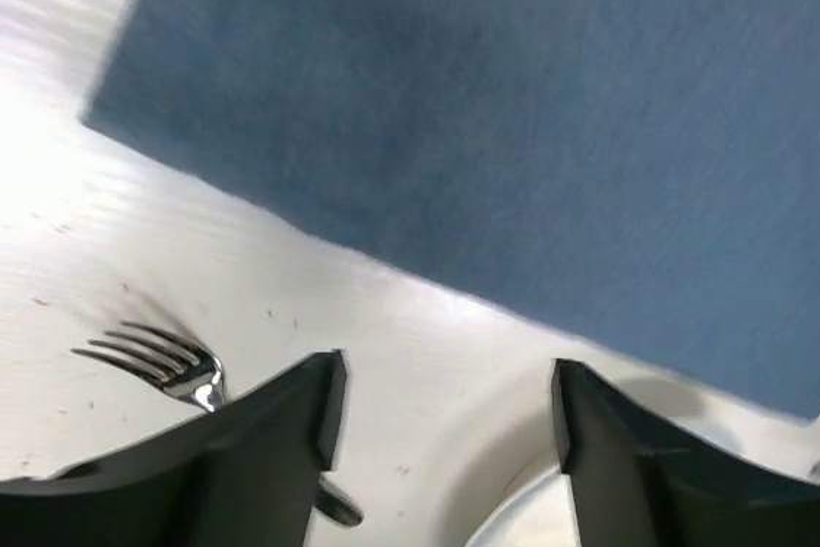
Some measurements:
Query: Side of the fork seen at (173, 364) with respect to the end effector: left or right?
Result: Looks like left.
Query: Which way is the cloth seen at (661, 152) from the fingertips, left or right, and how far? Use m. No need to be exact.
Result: For the cloth seen at (661, 152): 0.09 m right.
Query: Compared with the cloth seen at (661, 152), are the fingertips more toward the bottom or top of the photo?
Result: The fingertips are closer to the bottom edge than the cloth seen at (661, 152).
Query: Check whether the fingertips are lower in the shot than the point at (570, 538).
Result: No.
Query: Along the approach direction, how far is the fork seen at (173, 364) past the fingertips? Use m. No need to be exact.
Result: About 0.04 m along the axis.
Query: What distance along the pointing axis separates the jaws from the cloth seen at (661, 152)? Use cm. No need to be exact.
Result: The cloth seen at (661, 152) is 13 cm ahead.
